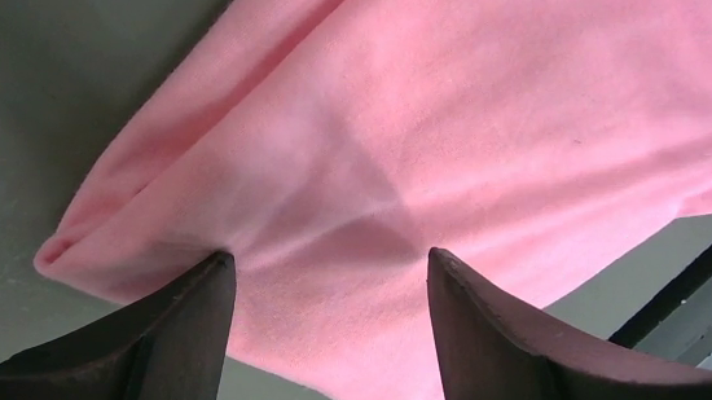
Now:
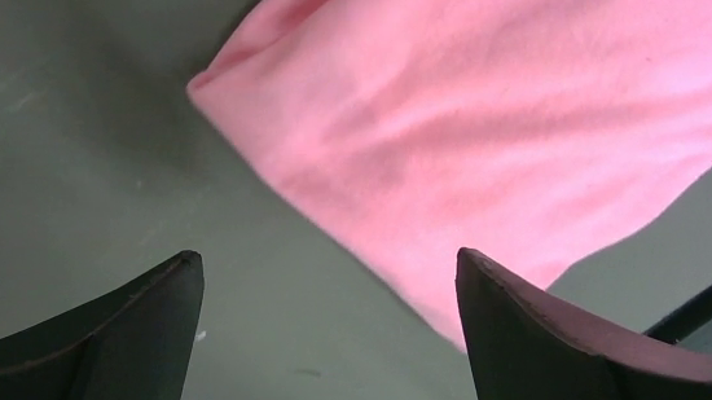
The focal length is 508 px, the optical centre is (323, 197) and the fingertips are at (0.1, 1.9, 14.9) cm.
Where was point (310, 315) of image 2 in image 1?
out of view
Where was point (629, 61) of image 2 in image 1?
[557, 145]
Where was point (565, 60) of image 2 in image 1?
[487, 153]
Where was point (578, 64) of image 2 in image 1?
[502, 155]
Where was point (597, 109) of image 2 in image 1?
[527, 195]
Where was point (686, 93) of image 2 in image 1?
[617, 164]
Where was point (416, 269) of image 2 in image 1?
[348, 382]
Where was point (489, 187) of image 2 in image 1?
[418, 290]
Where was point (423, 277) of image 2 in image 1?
[357, 387]
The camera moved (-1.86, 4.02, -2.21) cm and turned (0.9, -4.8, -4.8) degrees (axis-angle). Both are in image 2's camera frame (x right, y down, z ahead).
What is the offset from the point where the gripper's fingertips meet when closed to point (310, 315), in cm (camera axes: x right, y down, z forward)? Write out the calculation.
In image 1: out of view, so can't triangulate
Estimated depth: about 22.2 cm
Right of the camera = (x - centre x) * depth / focal length = (310 - 323) * 22.2 / 508 = -0.6 cm
Down from the camera = (y - centre y) * depth / focal length = (315 - 197) * 22.2 / 508 = 5.2 cm
Offset = (right, down, depth) - fingertips = (-0.6, 5.2, 22.2) - (0.1, 1.9, 14.9) = (-0.7, 3.3, 7.3) cm
Between the fingers? no
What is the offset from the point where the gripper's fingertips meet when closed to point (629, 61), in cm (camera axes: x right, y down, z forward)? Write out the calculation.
In image 1: (557, 145)
Lens distortion: small
Without the rotation = (557, 145) rotated by (-0.9, 4.8, 4.8) degrees = (614, 173)
Shift in y = 173 - 61 = 112 px
Pixels from centre = 173 - 197 = -24 px
Depth = (focal length * move down - pixels from centre * move ahead) / shift = (508 * 4.02 - (-24) * (-2.21)) / 112 = (2042.16 - 53.04) / 112 = 1989.12 / 112 = 17.8 cm
Right of the camera: about 10.9 cm
Down from the camera: about -4.8 cm
Offset = (right, down, depth) - fingertips = (10.9, -4.8, 17.8) - (0.1, 1.9, 14.9) = (10.8, -6.7, 2.9) cm
Between the fingers? no
